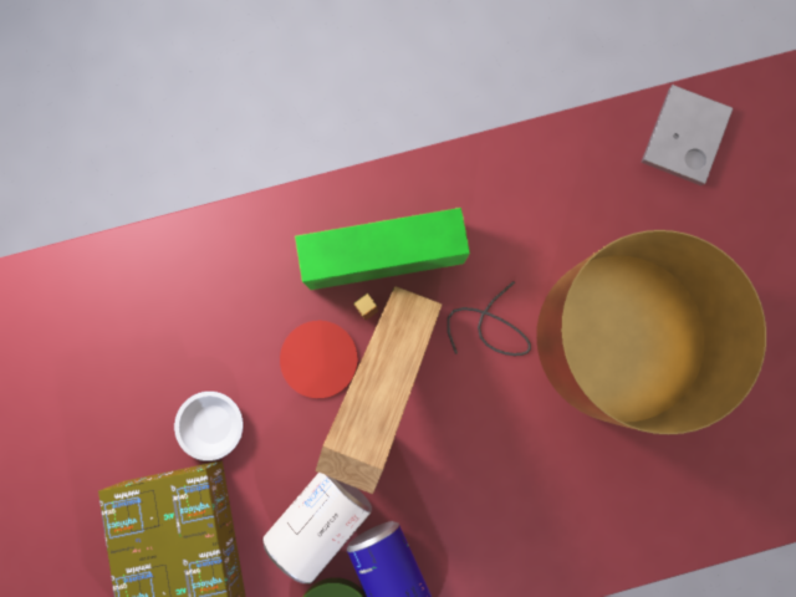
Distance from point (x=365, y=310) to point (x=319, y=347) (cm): 9.6 cm
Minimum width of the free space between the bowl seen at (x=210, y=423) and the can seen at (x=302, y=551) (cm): 9.6 cm
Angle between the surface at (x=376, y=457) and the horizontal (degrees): 41 deg
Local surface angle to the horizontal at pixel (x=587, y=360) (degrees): 0 deg
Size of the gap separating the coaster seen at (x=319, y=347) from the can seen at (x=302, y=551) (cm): 8.3 cm
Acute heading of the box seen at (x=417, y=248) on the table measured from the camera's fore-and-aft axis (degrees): 81 deg
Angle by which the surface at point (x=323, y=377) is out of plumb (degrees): 90 deg
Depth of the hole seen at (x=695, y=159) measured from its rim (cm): 0.7 cm
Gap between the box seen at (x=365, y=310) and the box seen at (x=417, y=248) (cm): 2.5 cm
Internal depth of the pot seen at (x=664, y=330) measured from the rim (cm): 13.7 cm
